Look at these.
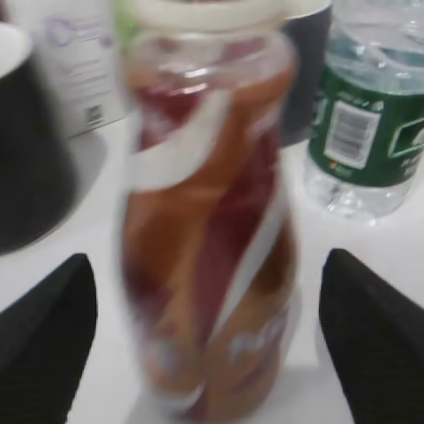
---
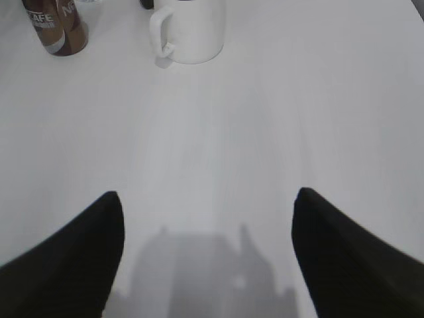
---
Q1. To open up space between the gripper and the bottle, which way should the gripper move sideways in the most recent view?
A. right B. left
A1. A. right

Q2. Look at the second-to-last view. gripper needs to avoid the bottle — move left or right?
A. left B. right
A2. A. left

